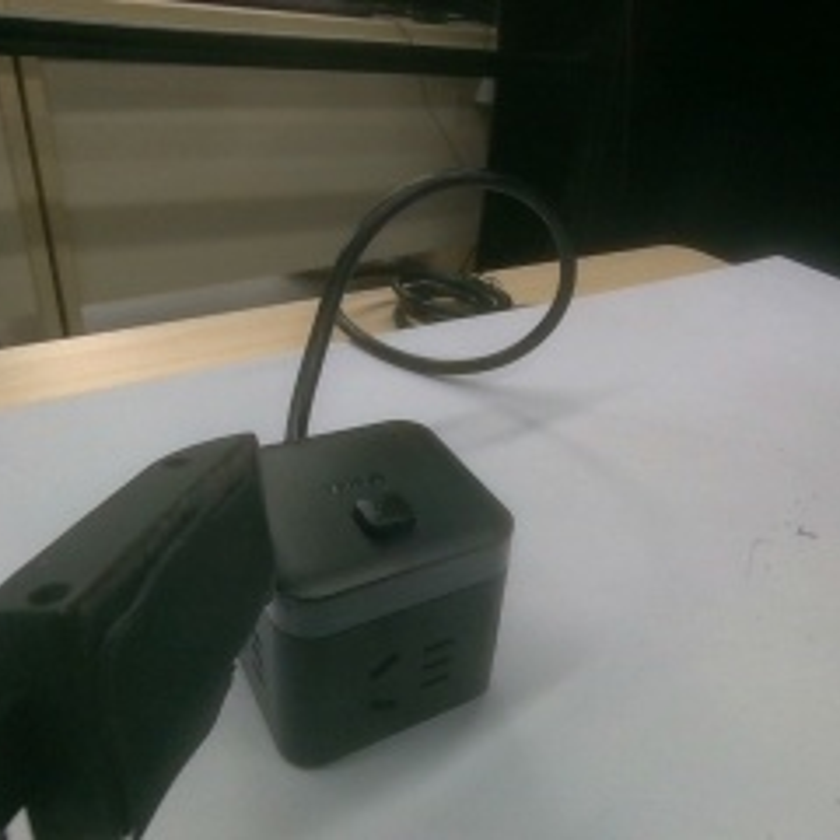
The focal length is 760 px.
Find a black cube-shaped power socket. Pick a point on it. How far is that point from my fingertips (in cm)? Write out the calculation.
Where the fingertips would meet: pixel (583, 470), depth: about 11.4 cm
Black cube-shaped power socket: pixel (372, 649), depth: about 17.2 cm
Forward = object depth - fingertip depth = 17.2 - 11.4 = 5.8 cm
Right of the fingertips: about -4.3 cm
Down from the fingertips: about 4.4 cm
Distance = sqrt(forward^2 + right^2 + down^2) = sqrt(5.8^2 + (-4.3)^2 + 4.4^2) = 8.5 cm
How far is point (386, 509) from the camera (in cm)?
17.6
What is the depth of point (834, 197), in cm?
101.5
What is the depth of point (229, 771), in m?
0.179
